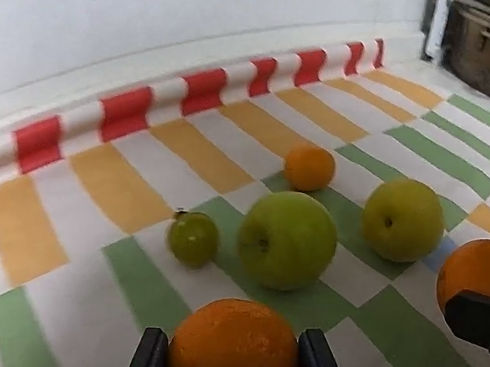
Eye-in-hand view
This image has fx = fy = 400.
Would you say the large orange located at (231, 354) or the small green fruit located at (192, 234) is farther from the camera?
The small green fruit sits farther back.
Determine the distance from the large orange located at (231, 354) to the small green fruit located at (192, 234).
That's roughly 112 mm.
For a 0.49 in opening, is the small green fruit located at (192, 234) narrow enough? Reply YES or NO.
NO.
